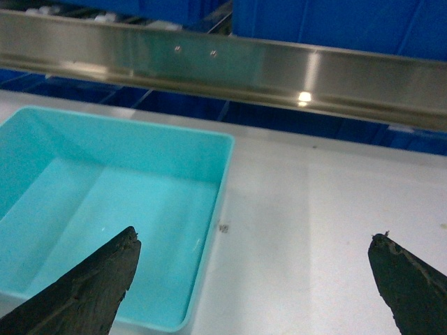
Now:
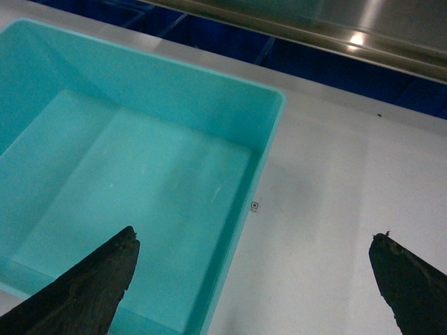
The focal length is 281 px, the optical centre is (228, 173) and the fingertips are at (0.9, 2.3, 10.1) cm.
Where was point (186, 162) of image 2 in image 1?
[165, 201]
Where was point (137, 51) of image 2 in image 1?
[117, 120]
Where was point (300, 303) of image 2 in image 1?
[271, 298]
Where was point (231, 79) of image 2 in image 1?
[193, 132]
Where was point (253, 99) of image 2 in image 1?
[211, 144]
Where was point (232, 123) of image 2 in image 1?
[197, 166]
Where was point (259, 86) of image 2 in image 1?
[214, 134]
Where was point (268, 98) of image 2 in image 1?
[222, 142]
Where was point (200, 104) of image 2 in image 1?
[171, 154]
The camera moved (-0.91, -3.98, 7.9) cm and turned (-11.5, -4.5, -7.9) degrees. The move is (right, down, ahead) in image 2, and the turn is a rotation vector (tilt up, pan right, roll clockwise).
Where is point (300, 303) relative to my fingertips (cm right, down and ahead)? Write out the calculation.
Same point in image 1: (271, 298)
Lens distortion: small
With the camera's turn undone = (271, 298) rotated by (11.5, 4.5, 7.9) degrees = (277, 242)
Shift in y = 242 - 303 = -61 px
Pixels from centre = 242 - 173 = 69 px
Depth = (focal length · move down - pixels from centre · move ahead) / shift = (281 · (-3.98) - 69 · 7.9) / (-61) = (-1118.38 - 545.1) / (-61) = -1663.48 / (-61) = 27.3 cm
Right of the camera = (x - centre x) · depth / focal length = (300 - 228) · 27.3 / 281 = 7.0 cm
Down from the camera = (y - centre y) · depth / focal length = (303 - 173) · 27.3 / 281 = 12.6 cm
Offset = (right, down, depth) - fingertips = (7.0, 12.6, 27.3) - (0.9, 2.3, 10.1) = (6.1, 10.3, 17.2) cm
Between the fingers? no
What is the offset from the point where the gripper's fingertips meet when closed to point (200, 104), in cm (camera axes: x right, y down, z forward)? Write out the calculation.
Same point in image 1: (171, 154)
Lens distortion: small
With the camera's turn undone = (171, 154) rotated by (11.5, 4.5, 7.9) degrees = (199, 90)
Shift in y = 90 - 104 = -14 px
Pixels from centre = 90 - 173 = -83 px
Depth = (focal length · move down - pixels from centre · move ahead) / shift = (281 · (-3.98) - (-83) · 7.9) / (-14) = (-1118.38 - (-655.7)) / (-14) = -462.68 / (-14) = 33.0 cm
Right of the camera = (x - centre x) · depth / focal length = (200 - 228) · 33.0 / 281 = -3.3 cm
Down from the camera = (y - centre y) · depth / focal length = (104 - 173) · 33.0 / 281 = -8.1 cm
Offset = (right, down, depth) - fingertips = (-3.3, -8.1, 33.0) - (0.9, 2.3, 10.1) = (-4.2, -10.4, 22.9) cm
Between the fingers? no
